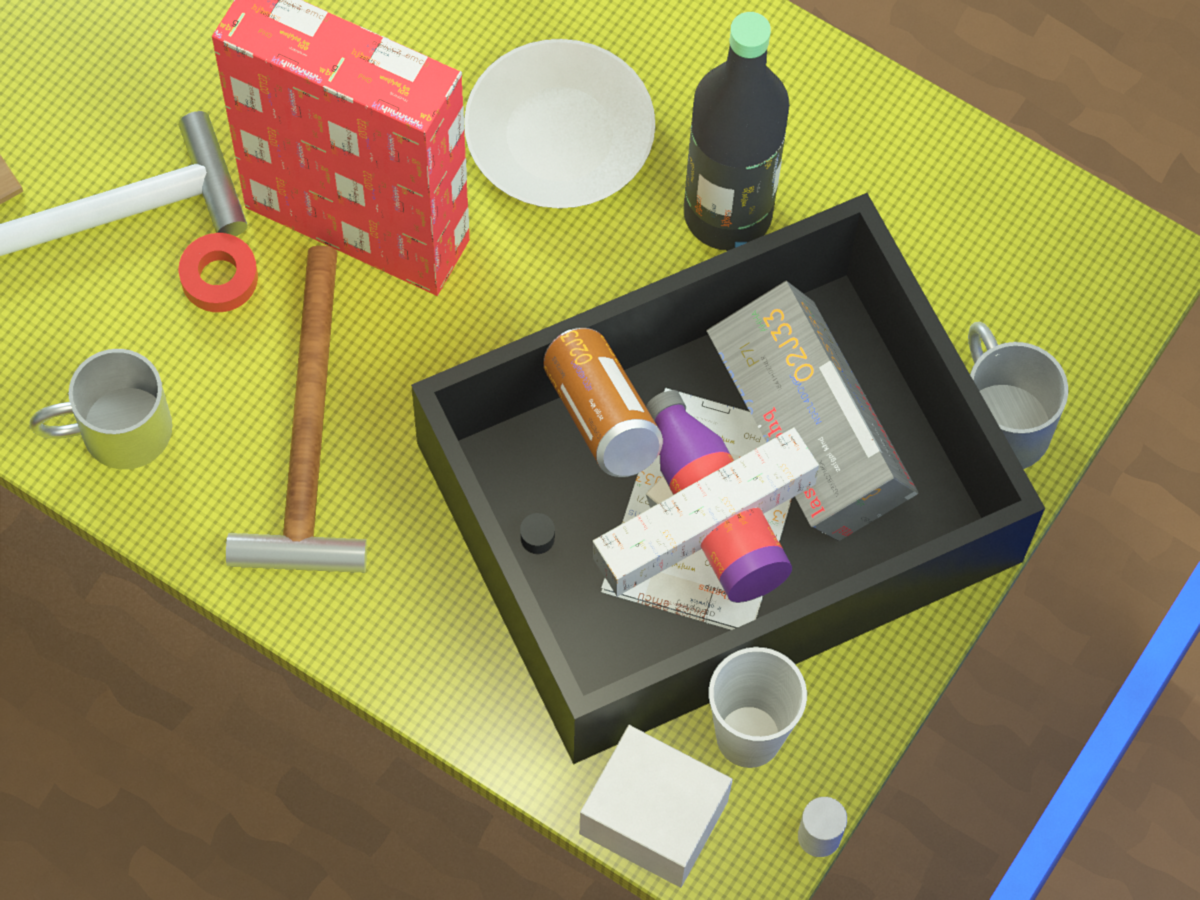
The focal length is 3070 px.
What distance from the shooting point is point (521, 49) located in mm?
2618

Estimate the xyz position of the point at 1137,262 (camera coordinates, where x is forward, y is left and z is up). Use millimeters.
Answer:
(2579, -451, 157)

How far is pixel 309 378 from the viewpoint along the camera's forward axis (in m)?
2.497

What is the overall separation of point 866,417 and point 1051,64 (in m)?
1.406

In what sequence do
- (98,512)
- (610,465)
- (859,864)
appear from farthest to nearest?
(859,864) → (98,512) → (610,465)

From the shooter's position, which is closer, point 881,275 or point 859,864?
point 881,275

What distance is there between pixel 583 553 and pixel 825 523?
0.653ft

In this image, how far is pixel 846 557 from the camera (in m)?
2.470

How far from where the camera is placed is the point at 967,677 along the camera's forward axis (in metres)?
3.426

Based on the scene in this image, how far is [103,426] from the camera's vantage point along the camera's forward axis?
8.206ft

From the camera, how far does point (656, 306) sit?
2441mm

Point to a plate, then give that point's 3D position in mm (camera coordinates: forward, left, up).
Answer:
(559, 123), at (2615, 34, 278)

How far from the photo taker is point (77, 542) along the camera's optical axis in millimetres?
3468

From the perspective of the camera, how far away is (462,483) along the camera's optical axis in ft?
7.752

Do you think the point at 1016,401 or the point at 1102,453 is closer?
the point at 1016,401

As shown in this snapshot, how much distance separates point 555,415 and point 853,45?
0.433 m

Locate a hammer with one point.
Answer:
(305, 448)

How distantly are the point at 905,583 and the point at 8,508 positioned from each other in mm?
1433

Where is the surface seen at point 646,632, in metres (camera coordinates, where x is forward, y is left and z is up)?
(2.443, -0.037, -0.145)
